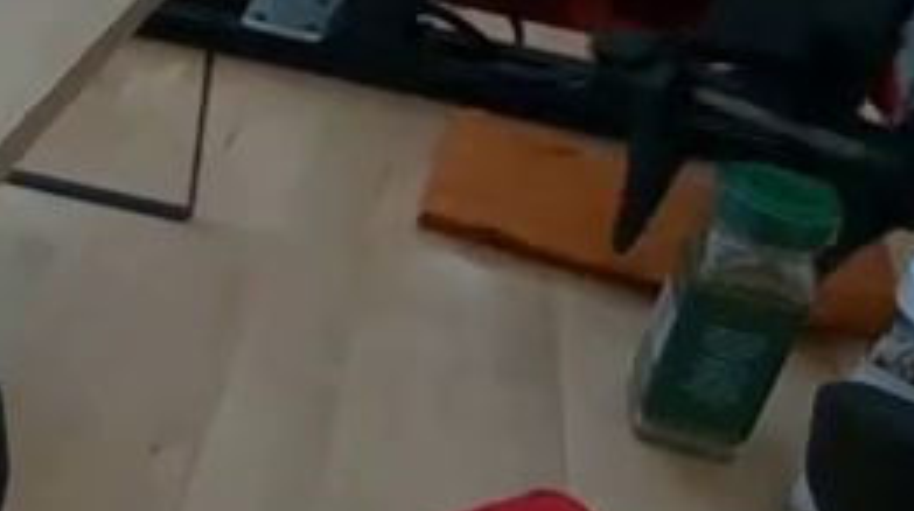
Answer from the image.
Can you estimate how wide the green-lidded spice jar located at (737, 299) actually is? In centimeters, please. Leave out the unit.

4.8

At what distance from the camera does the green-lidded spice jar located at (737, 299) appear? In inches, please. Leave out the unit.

15.7

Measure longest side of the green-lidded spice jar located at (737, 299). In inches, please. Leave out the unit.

4.4

